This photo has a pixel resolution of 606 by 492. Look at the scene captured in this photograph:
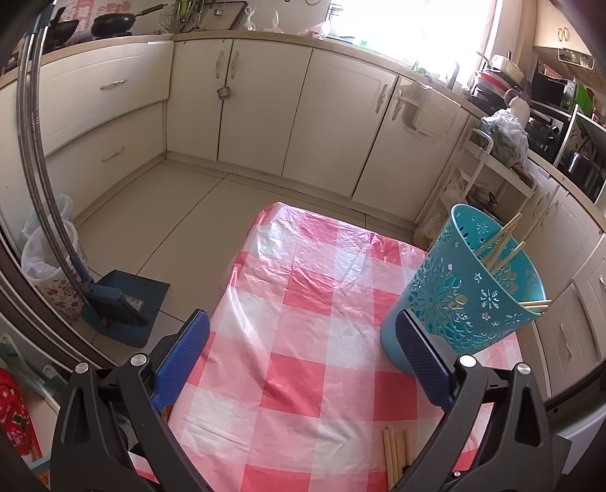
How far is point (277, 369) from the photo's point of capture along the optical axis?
193 millimetres

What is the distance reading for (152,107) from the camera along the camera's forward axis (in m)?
0.851

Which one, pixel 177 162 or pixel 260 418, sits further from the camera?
pixel 177 162

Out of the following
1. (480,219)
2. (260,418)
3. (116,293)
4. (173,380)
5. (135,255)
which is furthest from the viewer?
(135,255)

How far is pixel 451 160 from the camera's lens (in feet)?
2.868

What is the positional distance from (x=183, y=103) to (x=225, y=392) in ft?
4.211

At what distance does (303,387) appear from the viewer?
186 millimetres

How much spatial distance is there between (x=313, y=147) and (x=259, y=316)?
956 millimetres

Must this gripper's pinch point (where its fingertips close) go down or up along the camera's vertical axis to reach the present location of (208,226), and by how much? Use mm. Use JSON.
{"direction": "up", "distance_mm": 113}

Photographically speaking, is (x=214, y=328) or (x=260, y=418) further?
(x=214, y=328)

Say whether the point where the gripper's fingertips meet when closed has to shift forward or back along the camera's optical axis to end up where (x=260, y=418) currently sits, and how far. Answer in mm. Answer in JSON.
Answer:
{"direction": "forward", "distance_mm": 26}

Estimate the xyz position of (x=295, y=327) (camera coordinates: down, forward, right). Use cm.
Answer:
(8.4, 23.1, -0.5)

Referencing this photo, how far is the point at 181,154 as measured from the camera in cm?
115.7

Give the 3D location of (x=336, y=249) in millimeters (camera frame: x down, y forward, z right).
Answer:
(4, 327, 50)

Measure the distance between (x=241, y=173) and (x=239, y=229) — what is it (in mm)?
420

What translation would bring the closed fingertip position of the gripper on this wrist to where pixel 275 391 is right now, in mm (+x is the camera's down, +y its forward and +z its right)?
(95, 47, -22)

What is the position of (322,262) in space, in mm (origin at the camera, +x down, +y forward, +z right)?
(22, 304, 28)

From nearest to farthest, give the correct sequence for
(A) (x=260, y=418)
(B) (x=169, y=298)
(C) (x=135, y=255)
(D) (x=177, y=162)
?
(A) (x=260, y=418), (B) (x=169, y=298), (C) (x=135, y=255), (D) (x=177, y=162)

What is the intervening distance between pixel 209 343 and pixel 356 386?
0.149 metres

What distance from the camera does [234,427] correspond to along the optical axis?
0.144 m

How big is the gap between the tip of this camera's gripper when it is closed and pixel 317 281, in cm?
15.1

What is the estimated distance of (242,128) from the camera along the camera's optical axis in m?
1.009

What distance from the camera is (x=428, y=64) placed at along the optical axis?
0.984 meters

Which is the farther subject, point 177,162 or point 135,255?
point 177,162

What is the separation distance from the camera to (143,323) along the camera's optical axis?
16.82 inches

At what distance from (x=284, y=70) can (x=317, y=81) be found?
153 mm

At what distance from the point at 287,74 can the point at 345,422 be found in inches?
43.50
